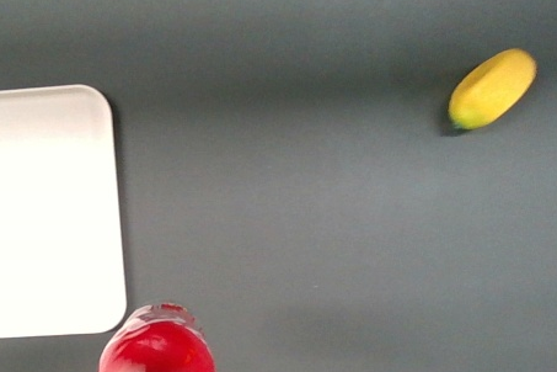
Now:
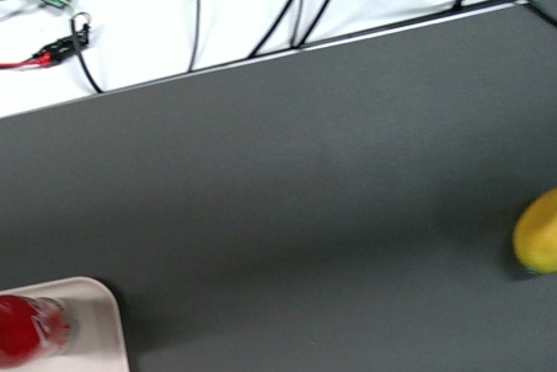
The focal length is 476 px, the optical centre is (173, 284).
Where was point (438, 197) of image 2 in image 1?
[396, 53]
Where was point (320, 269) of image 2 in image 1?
[286, 104]
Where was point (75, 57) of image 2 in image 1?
out of view
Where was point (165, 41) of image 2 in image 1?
out of view
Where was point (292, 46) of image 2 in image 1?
out of view
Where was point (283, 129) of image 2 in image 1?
out of view
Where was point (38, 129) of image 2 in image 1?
out of view
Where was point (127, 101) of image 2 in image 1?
out of view
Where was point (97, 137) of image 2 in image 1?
out of view
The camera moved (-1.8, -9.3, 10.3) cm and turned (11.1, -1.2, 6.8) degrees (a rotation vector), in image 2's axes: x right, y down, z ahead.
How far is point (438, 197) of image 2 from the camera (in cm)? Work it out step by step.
Match in image 1: (396, 53)
Lens distortion: small
Without the rotation = (396, 53) rotated by (-11.1, 1.2, -6.8) degrees = (369, 134)
Shift in x = 369 - 438 = -69 px
Pixels from centre = 369 - 173 = 196 px
Depth = (focal length * move right - pixels from centre * move ahead) / shift = (476 * (-1.8) - 196 * 10.3) / (-69) = (-856.8 - 2018.8) / (-69) = -2875.6 / (-69) = 41.7 cm
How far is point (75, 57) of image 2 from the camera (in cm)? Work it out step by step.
Match in image 1: out of view, so can't triangulate
Depth ~ 45.2 cm
